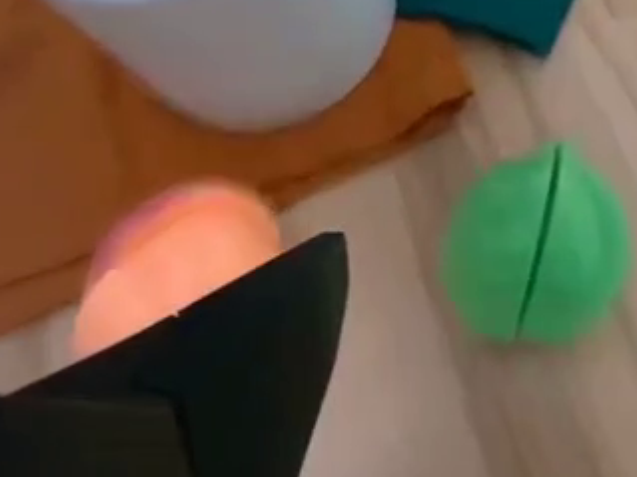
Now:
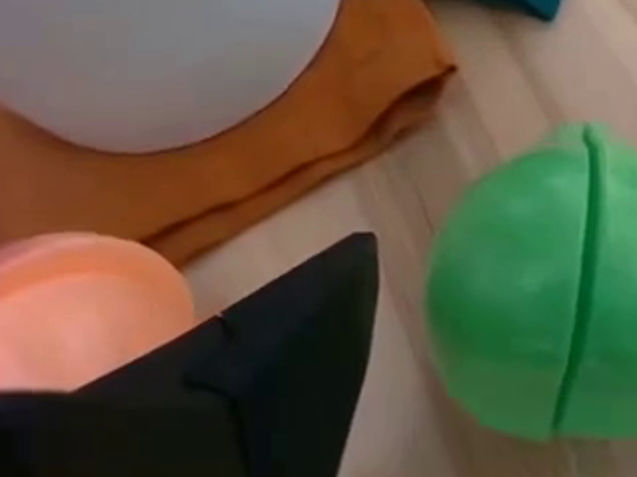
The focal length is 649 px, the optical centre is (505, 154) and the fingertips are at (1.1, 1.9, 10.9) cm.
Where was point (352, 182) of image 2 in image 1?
[391, 168]
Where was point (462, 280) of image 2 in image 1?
[464, 241]
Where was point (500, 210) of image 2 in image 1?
[495, 195]
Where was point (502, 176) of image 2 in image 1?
[499, 173]
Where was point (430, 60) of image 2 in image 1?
[453, 85]
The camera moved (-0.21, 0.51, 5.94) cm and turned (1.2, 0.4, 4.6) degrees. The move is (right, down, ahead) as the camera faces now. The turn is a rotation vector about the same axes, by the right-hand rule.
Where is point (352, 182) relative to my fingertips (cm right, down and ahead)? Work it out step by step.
Same point in image 1: (391, 168)
Lens distortion: small
Without the rotation = (391, 168) rotated by (-1.2, -0.4, -4.6) degrees = (388, 191)
Shift in x = 388 − 352 = 36 px
Pixels from centre = 388 − 505 = -117 px
Depth = (focal length × move right − pixels from centre × move ahead) / shift = (649 × (-0.21) − (-117) × 5.94) / 36 = (-136.29 − (-694.98)) / 36 = 558.69 / 36 = 15.5 cm
Right of the camera = (x − centre x) × depth / focal length = (352 − 505) × 15.5 / 649 = -3.7 cm
Down from the camera = (y − centre y) × depth / focal length = (182 − 154) × 15.5 / 649 = 0.7 cm
From the fingertips = (right, down, depth) − fingertips = (-3.7, 0.7, 15.5) − (1.1, 1.9, 10.9) = (-4.8, -1.2, 4.6) cm
Would the fingertips close on that exact spot? no
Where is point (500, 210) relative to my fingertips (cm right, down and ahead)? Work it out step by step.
Same point in image 1: (495, 195)
Lens distortion: small
Without the rotation = (495, 195) rotated by (-1.2, -0.4, -4.6) degrees = (494, 210)
Shift in x = 494 − 500 = -6 px, too small to triangulate
Estimated depth ≈ 9.8 cm
Right of the camera = (x − centre x) × depth / focal length = (500 − 505) × 9.8 / 649 = -0.1 cm
Down from the camera = (y − centre y) × depth / focal length = (210 − 154) × 9.8 / 649 = 0.8 cm
From the fingertips = (right, down, depth) − fingertips = (-0.1, 0.8, 9.8) − (1.1, 1.9, 10.9) = (-1.2, -1.1, -1.1) cm
Would the fingertips close on that exact spot? maybe
